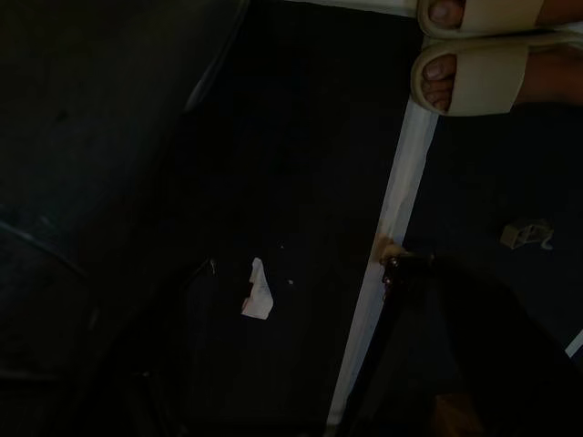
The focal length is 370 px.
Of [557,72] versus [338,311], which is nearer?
[557,72]

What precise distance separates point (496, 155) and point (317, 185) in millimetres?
266

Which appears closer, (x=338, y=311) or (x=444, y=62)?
(x=444, y=62)

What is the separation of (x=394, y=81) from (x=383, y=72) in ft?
0.07

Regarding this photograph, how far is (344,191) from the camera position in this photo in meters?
0.56

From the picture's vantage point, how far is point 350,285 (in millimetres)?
644

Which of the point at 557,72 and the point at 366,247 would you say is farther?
the point at 366,247

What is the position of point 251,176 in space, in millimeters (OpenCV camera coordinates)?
(-58, -56, 542)

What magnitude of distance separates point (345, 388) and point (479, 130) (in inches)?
23.04

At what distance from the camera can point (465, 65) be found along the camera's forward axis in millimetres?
470

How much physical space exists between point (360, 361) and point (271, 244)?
34.8 centimetres

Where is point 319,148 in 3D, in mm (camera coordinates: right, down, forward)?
(40, -92, 523)

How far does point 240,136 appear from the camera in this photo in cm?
51.2

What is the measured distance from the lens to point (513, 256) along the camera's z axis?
0.60 metres

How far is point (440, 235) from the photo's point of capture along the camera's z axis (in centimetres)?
57.8

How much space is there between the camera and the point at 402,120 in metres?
0.52

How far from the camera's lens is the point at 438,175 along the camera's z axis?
1.771ft
